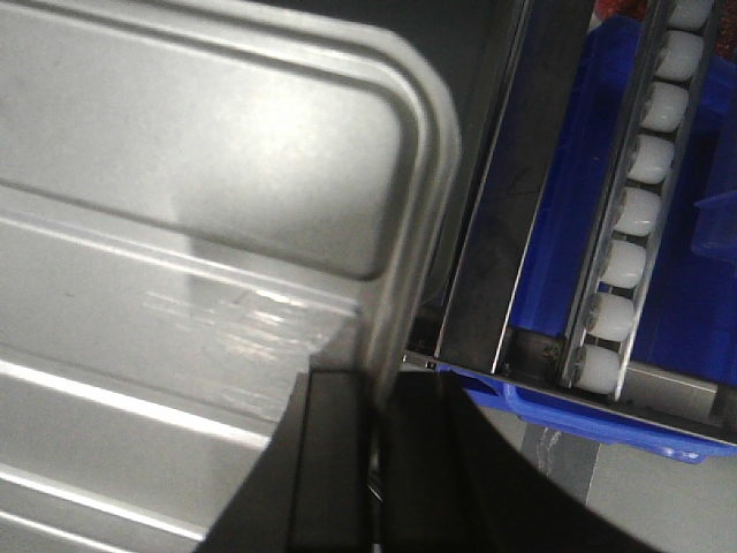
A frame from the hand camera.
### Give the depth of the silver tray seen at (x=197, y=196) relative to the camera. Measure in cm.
~11.9 cm

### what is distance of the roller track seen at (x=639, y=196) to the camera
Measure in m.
~0.376 m

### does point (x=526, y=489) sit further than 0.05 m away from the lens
Yes

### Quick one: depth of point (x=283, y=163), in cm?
~11.5 cm

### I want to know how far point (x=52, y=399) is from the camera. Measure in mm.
~141 mm

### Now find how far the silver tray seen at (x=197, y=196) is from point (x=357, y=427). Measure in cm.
~5.9 cm

